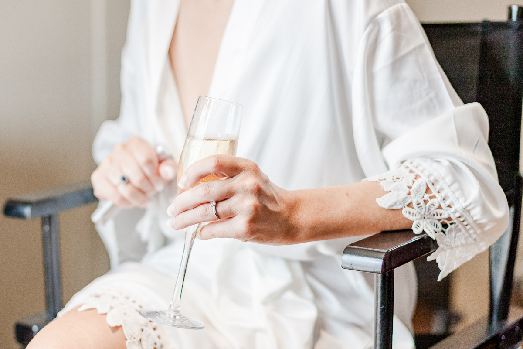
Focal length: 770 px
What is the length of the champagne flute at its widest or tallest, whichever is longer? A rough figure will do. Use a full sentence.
At its longest, the champagne flute measures roughly 215 millimetres.

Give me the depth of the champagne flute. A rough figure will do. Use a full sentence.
The depth of the champagne flute is 713 millimetres.

